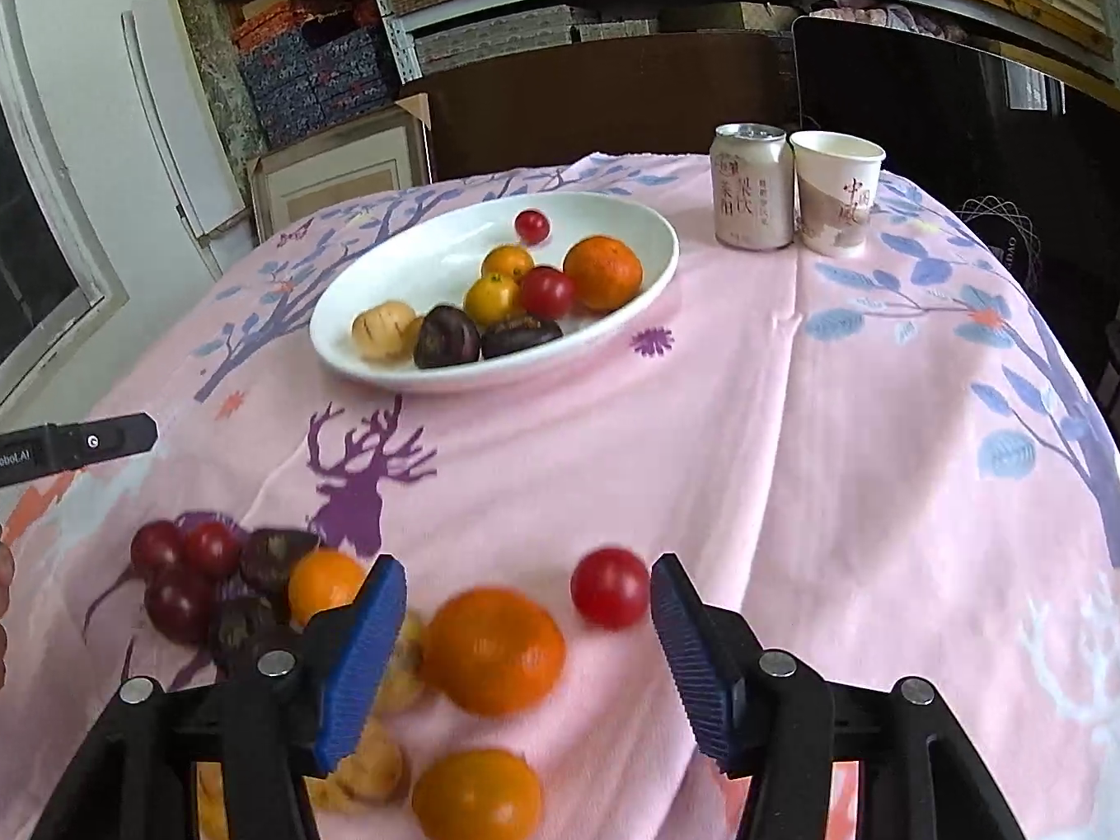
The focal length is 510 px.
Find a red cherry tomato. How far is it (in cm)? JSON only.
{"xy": [609, 587], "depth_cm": 16.0}
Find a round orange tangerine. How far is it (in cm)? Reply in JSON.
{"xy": [494, 649], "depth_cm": 14.2}
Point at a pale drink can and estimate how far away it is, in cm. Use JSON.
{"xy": [753, 187], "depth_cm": 30.2}
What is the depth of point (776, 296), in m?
0.29
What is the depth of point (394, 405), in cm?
28.9
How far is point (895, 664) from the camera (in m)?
0.13
